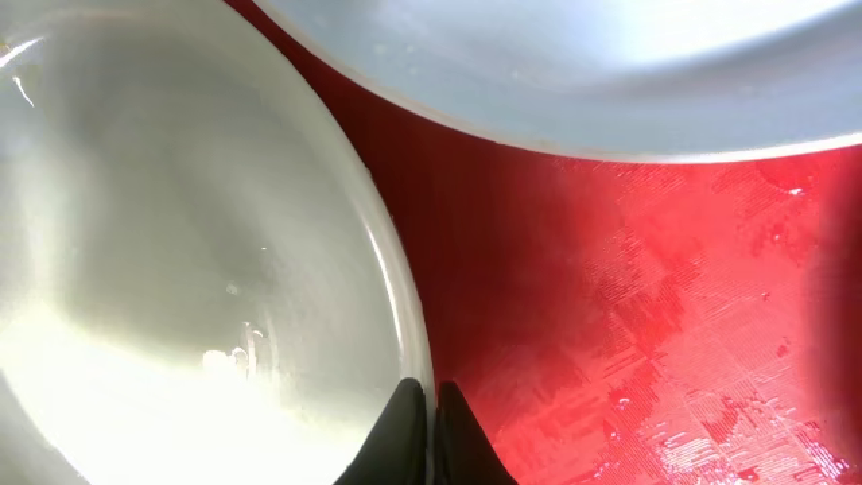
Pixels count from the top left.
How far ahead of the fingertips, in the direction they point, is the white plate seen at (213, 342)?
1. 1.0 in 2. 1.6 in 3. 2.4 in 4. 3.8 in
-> 1. 1.0 in
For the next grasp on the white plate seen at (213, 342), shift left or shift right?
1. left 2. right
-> 1. left
